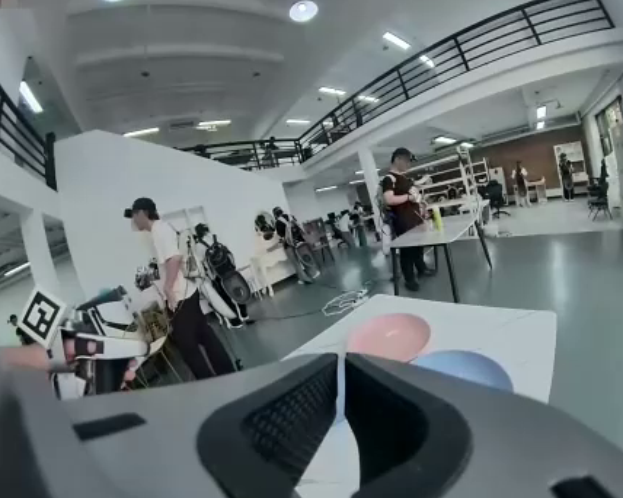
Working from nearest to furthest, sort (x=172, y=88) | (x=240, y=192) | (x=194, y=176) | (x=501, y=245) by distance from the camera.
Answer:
(x=501, y=245) < (x=194, y=176) < (x=240, y=192) < (x=172, y=88)

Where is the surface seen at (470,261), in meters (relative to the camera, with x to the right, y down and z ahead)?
(2.246, 0.179, 2.625)

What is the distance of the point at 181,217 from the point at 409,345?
12.620ft

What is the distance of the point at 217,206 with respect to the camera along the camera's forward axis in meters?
3.852

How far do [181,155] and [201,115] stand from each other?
4.621 m

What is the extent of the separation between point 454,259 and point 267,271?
3.304 metres

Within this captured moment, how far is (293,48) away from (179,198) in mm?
4923

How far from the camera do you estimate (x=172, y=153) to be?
3395 millimetres

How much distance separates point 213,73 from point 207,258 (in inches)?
224.03

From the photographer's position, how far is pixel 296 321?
2.762 meters

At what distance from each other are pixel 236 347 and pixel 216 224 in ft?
7.136

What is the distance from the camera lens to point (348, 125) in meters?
5.434

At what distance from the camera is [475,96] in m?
2.453

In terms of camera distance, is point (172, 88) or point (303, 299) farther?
point (172, 88)

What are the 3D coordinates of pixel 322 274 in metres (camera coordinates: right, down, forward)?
(0.214, 0.515, 4.429)

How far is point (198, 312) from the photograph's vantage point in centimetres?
173.1

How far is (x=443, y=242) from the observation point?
1.460m

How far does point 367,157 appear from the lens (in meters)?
4.663

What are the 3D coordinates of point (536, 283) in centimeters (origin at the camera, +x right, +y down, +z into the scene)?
(224.5, 35.5, 152.9)

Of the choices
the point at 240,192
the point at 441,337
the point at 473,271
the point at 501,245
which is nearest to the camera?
the point at 441,337

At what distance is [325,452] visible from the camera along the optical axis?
0.343 m

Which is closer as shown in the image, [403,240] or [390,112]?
[403,240]

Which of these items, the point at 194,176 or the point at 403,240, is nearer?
the point at 403,240
